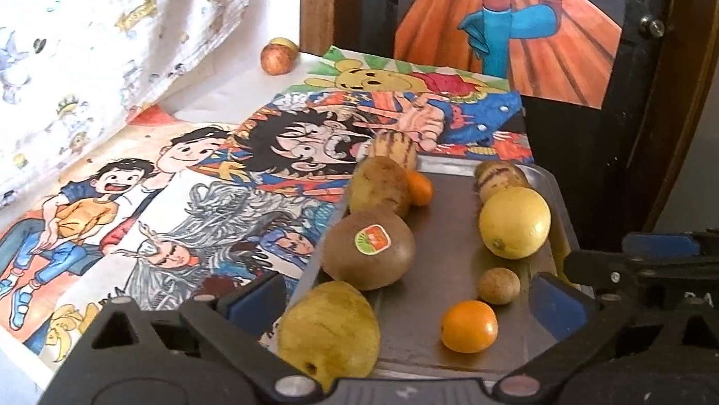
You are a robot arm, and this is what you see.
**Claim one: the stickered kiwi sits left of the lemon. Claim two: the stickered kiwi sits right of the lemon. Which claim is false, the first claim or the second claim?**
the second claim

**If this photo were rotated 180 degrees, would the small brown fruit at (499, 285) end up to the right or left of the stickered kiwi?**
left

**Putting the lemon into the spot the yellow pear-like fruit at (328, 327) currently occupies means moving it which way in the image, right or left?**
left

**Which of the small brown fruit at (499, 285) or the stickered kiwi would a compact lightbox more easily hold for photographing?**
the small brown fruit

**Would the small brown fruit at (499, 285) overhang the gripper more than the stickered kiwi does?**
no

